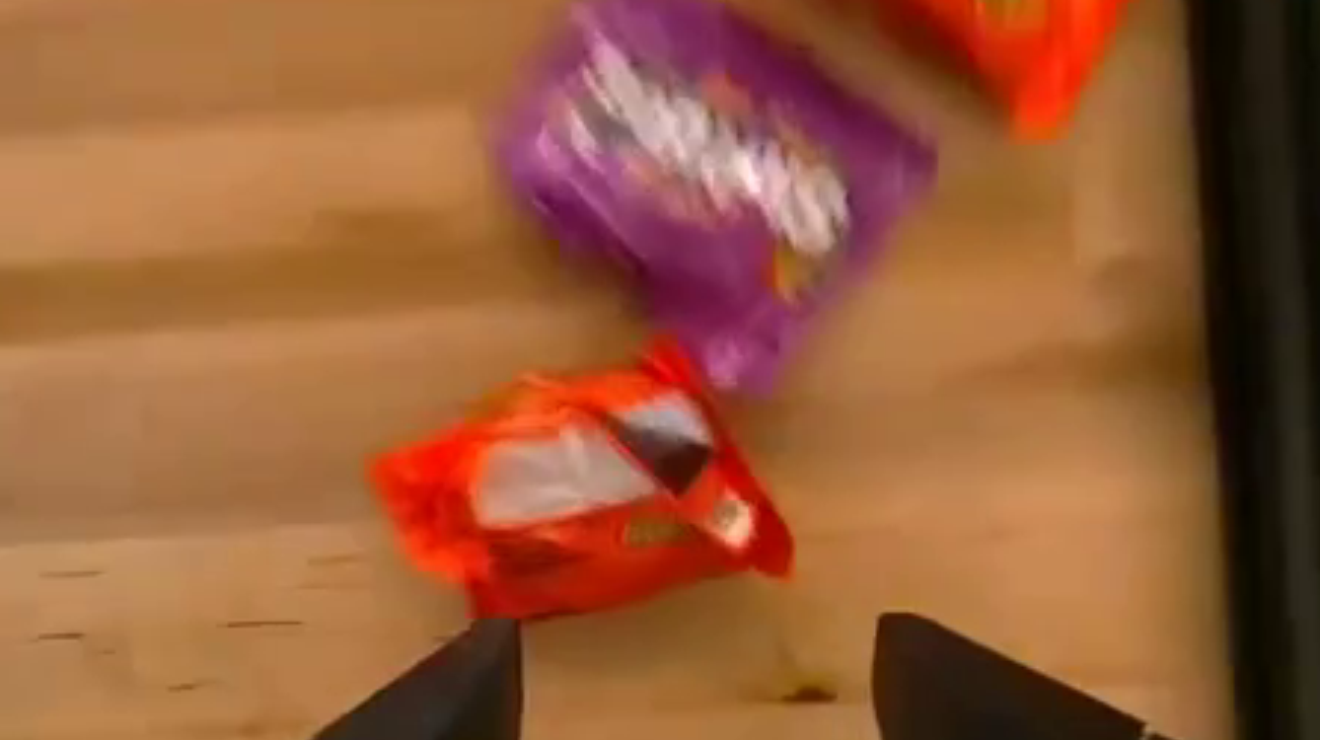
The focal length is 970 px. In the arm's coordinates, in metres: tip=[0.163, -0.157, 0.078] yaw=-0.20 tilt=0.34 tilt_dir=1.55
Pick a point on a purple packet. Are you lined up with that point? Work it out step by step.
Purple packet: at (708, 167)
Spot straight below the gripper: (709, 579)
Error right in the picture ≈ -0.001 m
Error up in the picture ≈ 0.081 m
Picture right, in the arm's axes = (cos(yaw), sin(yaw)) = (cos(-0.20), sin(-0.20)) = (0.980, -0.199)
Picture up, in the arm's axes = (-sin(yaw), cos(yaw)) = (0.199, 0.980)
Move = error right · picture right + error up · picture up = -0.001 · (0.980, -0.199) + 0.081 · (0.199, 0.980) = (0.015, 0.080) m
New position = tip + move = (0.163, -0.157) + (0.015, 0.080) = (0.178, -0.077) m
Distance to move = √(0.015² + 0.080²) = 0.081 m
Lined up (within 0.02 m)? 0.081 ≥ 0.02, so no
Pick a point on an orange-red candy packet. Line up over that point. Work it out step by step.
Orange-red candy packet: at (584, 501)
Spot straight below the gripper: (709, 579)
Error right in the picture ≈ -0.023 m
Error up in the picture ≈ 0.015 m
Picture right, in the arm's axes = (cos(yaw), sin(yaw)) = (cos(-0.20), sin(-0.20)) = (0.980, -0.199)
Picture up, in the arm's axes = (-sin(yaw), cos(yaw)) = (0.199, 0.980)
Move = error right · picture right + error up · picture up = -0.023 · (0.980, -0.199) + 0.015 · (0.199, 0.980) = (-0.020, 0.019) m
New position = tip + move = (0.163, -0.157) + (-0.020, 0.019) = (0.143, -0.138) m
Distance to move = √((-0.020)² + 0.019²) = 0.028 m
Already lined up (within 0.02 m)? 0.028 ≥ 0.02, so no
